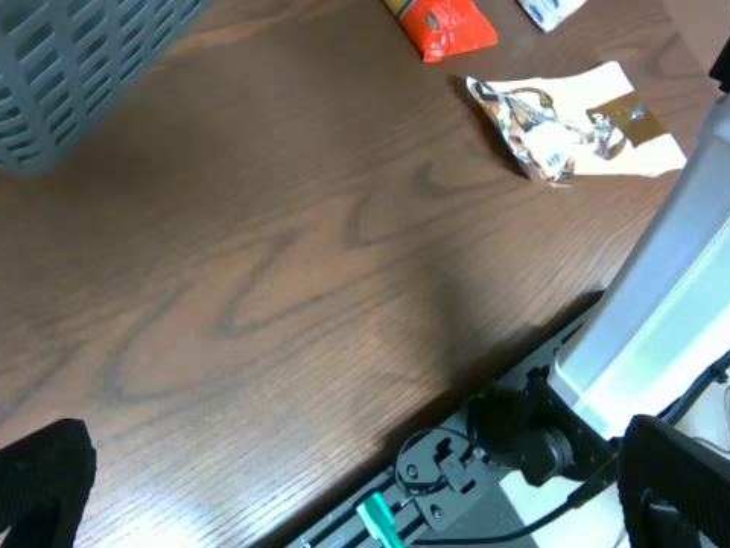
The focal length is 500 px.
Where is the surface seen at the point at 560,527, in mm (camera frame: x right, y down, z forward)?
(178, 232, 464)

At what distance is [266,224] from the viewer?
42.3cm

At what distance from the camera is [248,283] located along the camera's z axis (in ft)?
1.335

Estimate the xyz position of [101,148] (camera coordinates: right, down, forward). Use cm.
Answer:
(-21.4, -10.2, 38.3)

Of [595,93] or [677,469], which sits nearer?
[677,469]

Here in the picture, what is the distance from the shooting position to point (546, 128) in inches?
19.64

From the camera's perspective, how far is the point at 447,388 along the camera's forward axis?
0.455m

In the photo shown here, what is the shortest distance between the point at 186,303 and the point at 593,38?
1.888ft

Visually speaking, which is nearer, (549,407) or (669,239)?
(669,239)

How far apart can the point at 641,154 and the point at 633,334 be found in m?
0.344

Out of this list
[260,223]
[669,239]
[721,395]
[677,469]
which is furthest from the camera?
[721,395]

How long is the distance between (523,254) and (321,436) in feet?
0.897

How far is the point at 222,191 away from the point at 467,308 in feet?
0.822

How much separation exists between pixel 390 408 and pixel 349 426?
40 millimetres

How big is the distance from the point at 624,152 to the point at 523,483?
35.4cm

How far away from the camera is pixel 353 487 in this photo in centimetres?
40.5

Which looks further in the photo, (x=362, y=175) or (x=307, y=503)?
(x=362, y=175)

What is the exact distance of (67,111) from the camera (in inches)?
12.02

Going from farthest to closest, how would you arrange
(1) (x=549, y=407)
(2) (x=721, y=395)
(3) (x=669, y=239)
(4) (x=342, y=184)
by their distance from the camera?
(2) (x=721, y=395) > (4) (x=342, y=184) > (1) (x=549, y=407) > (3) (x=669, y=239)

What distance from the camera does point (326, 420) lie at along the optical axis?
0.408m

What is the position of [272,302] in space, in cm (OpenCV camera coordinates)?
(-7.8, 2.4, 41.1)

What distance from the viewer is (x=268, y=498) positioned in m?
0.379

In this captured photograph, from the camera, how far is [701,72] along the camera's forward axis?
0.685 meters
